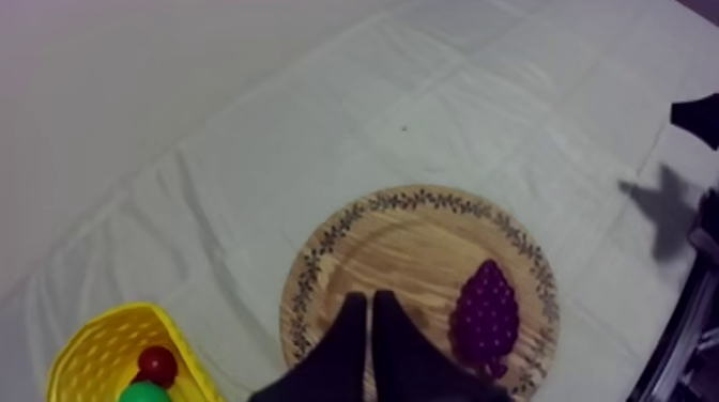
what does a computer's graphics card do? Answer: it handles the work of drawing images and video for the screen.
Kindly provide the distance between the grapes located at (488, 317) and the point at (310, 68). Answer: ~50 cm
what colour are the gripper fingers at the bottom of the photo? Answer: black
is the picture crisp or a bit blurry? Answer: a bit blurry
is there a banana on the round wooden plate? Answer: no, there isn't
